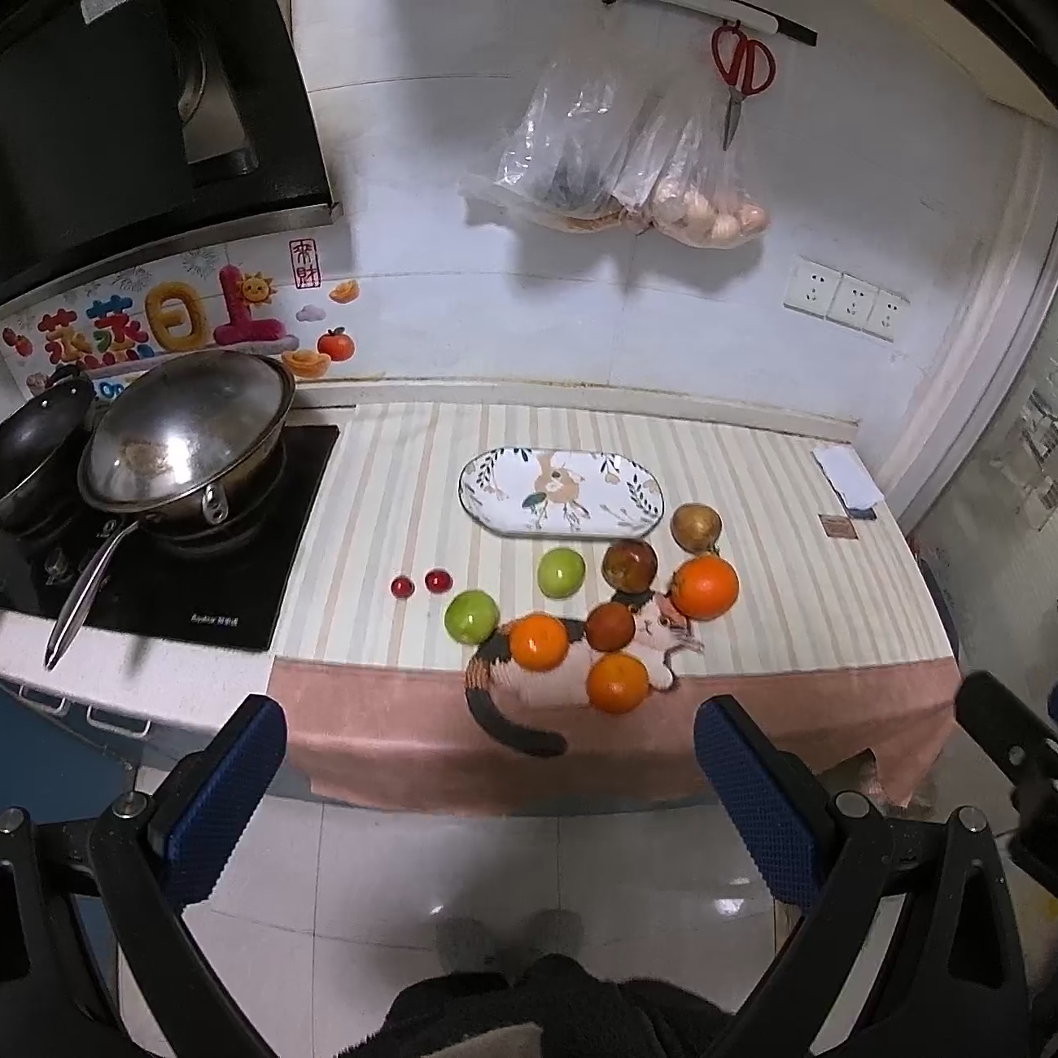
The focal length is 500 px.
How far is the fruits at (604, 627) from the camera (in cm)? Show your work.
Physical span ~ 5.6 cm
Opposite edges: (584, 627), (635, 627)
Span in the image = 635 - 584 = 51 px
Depth = focal length * physical span / span in the image = 500 * 5.6 / 51 = 54.9 cm
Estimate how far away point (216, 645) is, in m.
0.525
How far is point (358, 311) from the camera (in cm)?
67.8
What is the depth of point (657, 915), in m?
0.942
